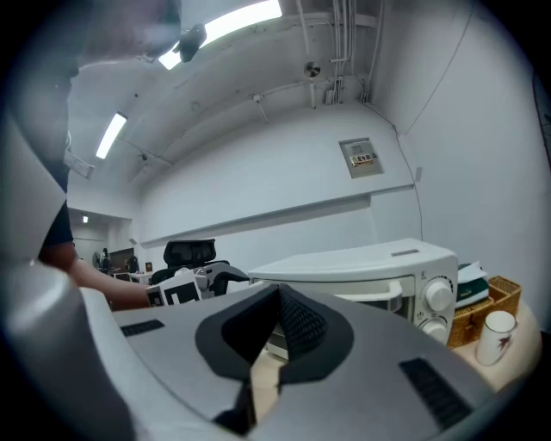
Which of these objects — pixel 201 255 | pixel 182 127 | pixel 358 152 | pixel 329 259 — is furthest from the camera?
pixel 182 127

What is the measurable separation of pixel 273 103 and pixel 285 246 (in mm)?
2113

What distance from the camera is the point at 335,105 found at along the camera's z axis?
1533 millimetres

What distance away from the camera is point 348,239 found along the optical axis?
1430 mm

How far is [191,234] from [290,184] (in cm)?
184.3

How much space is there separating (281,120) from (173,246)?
2128 mm

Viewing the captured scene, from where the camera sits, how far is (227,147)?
1.889 m

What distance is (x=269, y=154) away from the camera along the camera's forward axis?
1681 millimetres

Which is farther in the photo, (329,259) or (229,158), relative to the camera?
(229,158)

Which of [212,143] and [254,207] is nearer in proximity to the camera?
[254,207]

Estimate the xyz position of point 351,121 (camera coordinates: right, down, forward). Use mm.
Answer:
(1047, -1413, 1442)

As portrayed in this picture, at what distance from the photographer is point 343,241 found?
4.723 ft

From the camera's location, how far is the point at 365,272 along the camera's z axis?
0.166m

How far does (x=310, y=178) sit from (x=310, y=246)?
2.710ft

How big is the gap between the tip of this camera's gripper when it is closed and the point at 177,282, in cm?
14.7

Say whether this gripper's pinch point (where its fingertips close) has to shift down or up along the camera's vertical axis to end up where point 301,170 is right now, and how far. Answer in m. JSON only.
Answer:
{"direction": "up", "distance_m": 0.673}

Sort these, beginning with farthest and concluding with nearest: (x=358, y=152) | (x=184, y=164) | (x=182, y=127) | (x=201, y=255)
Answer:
(x=184, y=164)
(x=182, y=127)
(x=358, y=152)
(x=201, y=255)

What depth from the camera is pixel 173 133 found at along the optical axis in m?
1.734

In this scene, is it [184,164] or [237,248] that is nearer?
[237,248]

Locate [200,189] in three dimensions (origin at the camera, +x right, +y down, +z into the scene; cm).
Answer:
(-129.0, -52.3, 192.4)

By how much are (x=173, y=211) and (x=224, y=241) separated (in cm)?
128.4

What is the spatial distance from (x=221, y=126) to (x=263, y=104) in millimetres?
781

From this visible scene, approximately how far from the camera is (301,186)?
1.521m

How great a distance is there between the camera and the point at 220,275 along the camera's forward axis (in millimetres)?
246

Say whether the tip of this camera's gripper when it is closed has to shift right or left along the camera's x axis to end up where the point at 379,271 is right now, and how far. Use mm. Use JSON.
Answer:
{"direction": "right", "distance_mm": 153}

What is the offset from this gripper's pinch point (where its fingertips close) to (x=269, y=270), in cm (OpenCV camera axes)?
(-1.5, 6.4, 18.4)

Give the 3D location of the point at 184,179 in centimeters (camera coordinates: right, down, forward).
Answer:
(-175.1, -77.0, 206.2)
